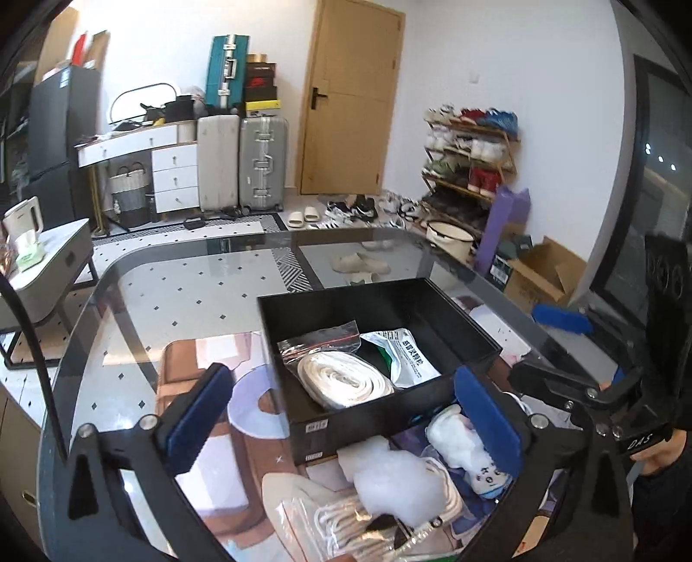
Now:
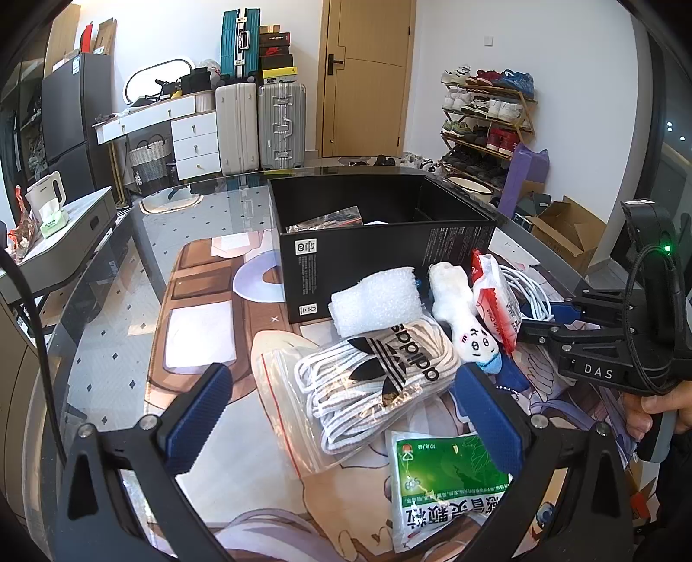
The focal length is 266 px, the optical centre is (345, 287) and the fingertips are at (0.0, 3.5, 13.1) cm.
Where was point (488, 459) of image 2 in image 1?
out of view
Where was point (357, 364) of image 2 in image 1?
[372, 518]
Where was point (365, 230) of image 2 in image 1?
[374, 403]
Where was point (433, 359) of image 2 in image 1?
[439, 509]
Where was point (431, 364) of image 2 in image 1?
[437, 514]
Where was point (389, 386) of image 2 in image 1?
[399, 534]
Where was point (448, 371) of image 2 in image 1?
[451, 518]
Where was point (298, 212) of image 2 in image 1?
[290, 327]
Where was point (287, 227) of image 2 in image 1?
[279, 343]
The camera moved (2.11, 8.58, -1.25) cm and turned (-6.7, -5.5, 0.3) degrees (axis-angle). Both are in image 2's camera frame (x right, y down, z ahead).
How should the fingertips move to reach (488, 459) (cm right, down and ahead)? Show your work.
In image 1: out of view, so can't triangulate
Estimated depth ≈ 10.8 cm
Right of the camera ≈ 7.9 cm
Down from the camera ≈ 9.5 cm
From the fingertips = (right, down, depth) - fingertips = (7.9, 9.5, 10.8) - (0.0, 3.5, 13.1) = (7.9, 6.0, -2.3) cm
Would the fingertips close on that exact spot? no
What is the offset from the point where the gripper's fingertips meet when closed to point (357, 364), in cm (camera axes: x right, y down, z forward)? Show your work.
In image 1: (372, 518)
Lens distortion: too large to triangulate
Estimated depth ≈ 14.4 cm
Right of the camera = (x - centre x) × depth / focal length = (357 - 345) × 14.4 / 266 = 0.6 cm
Down from the camera = (y - centre y) × depth / focal length = (364 - 287) × 14.4 / 266 = 4.2 cm
From the fingertips = (right, down, depth) - fingertips = (0.6, 4.2, 14.4) - (0.0, 3.5, 13.1) = (0.6, 0.7, 1.3) cm
Would the fingertips close on that exact spot? maybe
